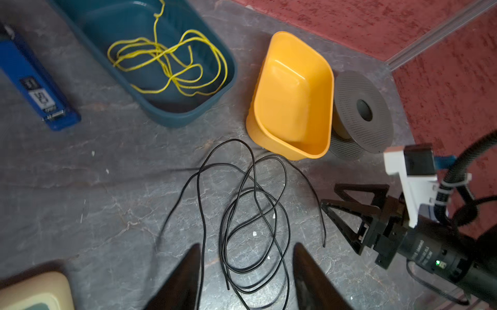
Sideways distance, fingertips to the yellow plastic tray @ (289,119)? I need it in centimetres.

10.0 to the right

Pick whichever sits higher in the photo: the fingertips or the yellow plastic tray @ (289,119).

the yellow plastic tray @ (289,119)

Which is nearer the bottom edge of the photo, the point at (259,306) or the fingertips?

the point at (259,306)

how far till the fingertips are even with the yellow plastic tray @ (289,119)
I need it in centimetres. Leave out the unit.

32.0

